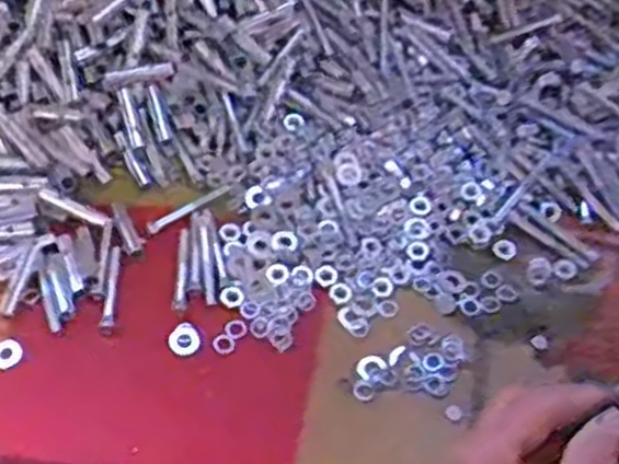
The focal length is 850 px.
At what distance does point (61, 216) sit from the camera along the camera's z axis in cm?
51.7

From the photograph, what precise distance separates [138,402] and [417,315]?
0.167 m

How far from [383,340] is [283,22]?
0.226 m

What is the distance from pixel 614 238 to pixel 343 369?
7.50 inches

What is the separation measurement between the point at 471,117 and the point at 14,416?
0.330 m

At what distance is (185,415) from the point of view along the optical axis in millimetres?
454

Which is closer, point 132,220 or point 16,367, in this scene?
point 16,367

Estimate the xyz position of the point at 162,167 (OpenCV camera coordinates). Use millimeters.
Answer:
(-93, -41, 537)

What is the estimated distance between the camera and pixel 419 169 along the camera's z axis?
540 millimetres

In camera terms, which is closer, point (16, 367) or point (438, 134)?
point (16, 367)

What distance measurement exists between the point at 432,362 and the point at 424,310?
0.116ft

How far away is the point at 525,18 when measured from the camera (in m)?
0.611

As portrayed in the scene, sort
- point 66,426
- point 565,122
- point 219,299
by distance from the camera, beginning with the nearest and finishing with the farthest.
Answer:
point 66,426, point 219,299, point 565,122

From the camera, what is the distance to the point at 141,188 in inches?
21.02

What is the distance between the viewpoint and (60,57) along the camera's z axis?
0.554 metres

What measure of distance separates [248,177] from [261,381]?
0.443 ft

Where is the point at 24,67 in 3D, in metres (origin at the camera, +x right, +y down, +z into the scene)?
(-0.183, -0.106, 0.546)

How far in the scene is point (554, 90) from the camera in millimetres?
554

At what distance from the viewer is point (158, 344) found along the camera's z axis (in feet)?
1.568

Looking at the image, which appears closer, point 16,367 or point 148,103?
point 16,367

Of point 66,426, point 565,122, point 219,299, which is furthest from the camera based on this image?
point 565,122

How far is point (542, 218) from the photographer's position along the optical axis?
0.527 meters

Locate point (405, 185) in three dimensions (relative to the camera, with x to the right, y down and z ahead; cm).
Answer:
(6.1, -2.9, 53.6)
